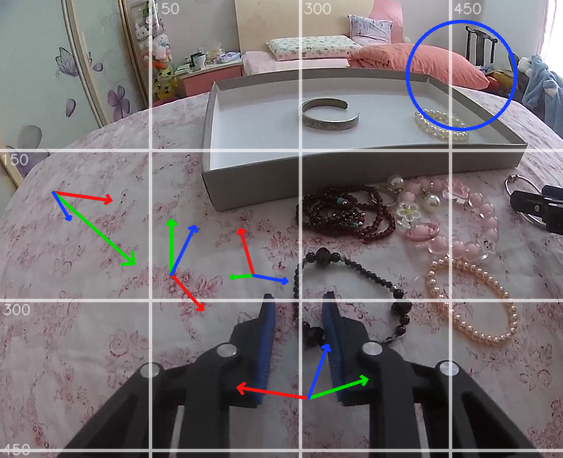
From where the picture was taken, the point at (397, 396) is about 5 cm away.
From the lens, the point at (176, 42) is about 153 cm away.
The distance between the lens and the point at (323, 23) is 158 cm.
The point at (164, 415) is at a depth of 5 cm.
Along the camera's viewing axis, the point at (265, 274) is 14 cm out.
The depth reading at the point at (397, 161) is 16 cm.
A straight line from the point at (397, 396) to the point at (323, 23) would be 233 cm long.
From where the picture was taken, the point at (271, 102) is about 28 cm away.
